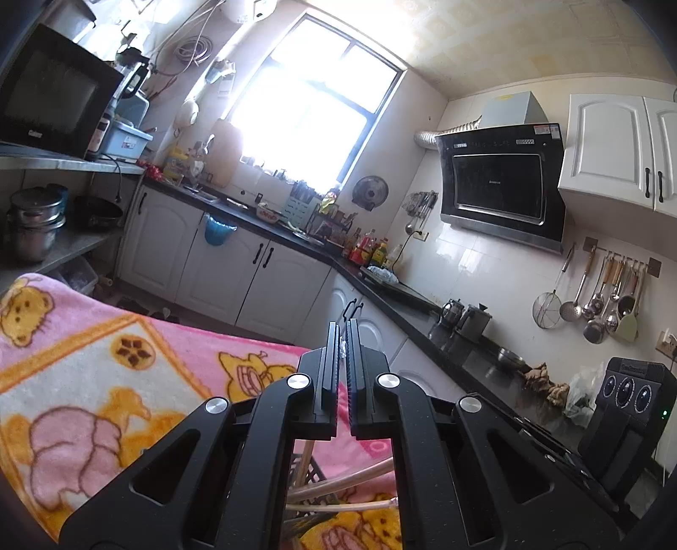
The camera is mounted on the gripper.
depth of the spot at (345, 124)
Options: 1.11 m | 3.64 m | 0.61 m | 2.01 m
2.01 m

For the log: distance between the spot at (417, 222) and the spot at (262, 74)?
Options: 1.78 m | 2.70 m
1.78 m

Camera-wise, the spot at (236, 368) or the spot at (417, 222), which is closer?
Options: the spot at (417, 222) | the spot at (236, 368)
the spot at (236, 368)

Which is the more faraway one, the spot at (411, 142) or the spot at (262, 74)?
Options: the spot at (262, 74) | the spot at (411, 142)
the spot at (411, 142)

